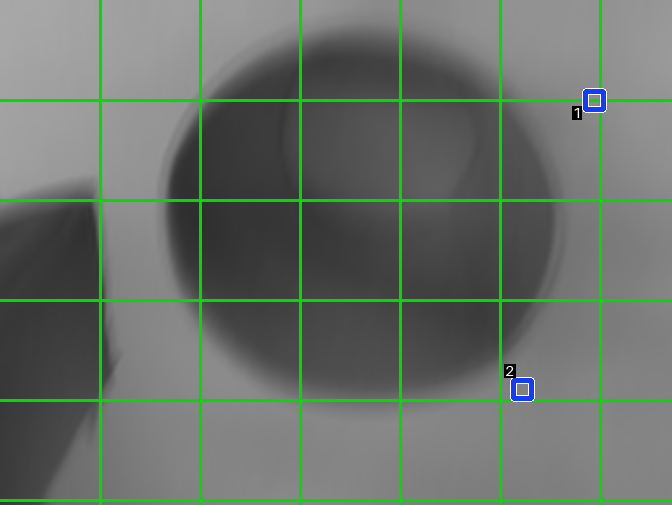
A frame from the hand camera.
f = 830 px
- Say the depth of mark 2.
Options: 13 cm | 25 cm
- 25 cm
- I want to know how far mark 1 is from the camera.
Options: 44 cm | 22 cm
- 22 cm
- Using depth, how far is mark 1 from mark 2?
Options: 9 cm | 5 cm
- 9 cm
